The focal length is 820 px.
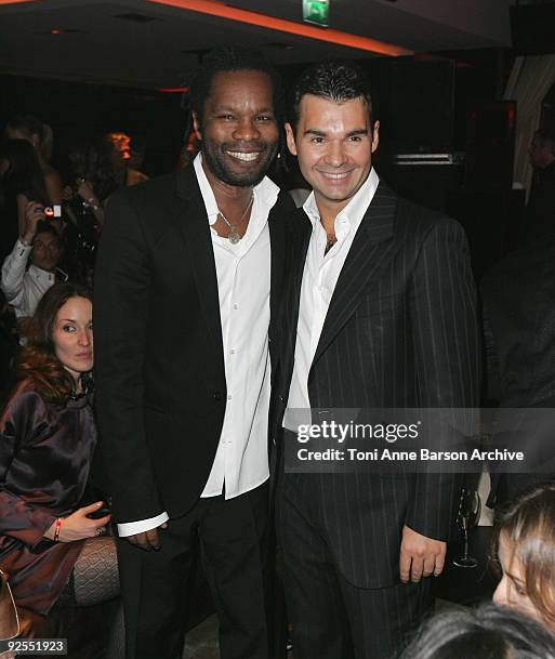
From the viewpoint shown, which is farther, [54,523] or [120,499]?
[54,523]

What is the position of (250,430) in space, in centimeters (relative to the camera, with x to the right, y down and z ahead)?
(-6, 24, 193)

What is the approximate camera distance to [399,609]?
70.0 inches

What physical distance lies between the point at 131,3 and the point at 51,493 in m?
5.43

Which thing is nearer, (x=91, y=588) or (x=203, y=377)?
(x=203, y=377)

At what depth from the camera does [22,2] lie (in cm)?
683

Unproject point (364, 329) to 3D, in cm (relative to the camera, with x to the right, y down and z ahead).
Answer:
(18, 0, 170)

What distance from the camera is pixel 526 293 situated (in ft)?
5.73

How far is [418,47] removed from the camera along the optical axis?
947 cm

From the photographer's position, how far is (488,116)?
25.6 ft

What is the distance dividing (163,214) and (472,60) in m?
8.59

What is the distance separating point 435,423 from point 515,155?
8.44m

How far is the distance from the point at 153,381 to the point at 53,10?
608 centimetres

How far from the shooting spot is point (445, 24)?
25.6 ft

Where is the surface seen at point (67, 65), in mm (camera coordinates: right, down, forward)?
(-2781, -3498, 10877)

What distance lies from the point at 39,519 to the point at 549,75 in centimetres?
862

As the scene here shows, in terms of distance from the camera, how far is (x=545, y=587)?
1.15 m

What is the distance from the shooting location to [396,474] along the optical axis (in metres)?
1.78

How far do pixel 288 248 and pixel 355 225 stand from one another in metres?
0.23

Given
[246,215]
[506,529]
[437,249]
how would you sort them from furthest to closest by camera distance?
[246,215]
[437,249]
[506,529]

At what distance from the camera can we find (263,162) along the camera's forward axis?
72.9 inches

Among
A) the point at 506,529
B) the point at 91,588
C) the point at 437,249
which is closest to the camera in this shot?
the point at 506,529

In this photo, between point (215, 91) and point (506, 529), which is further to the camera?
point (215, 91)
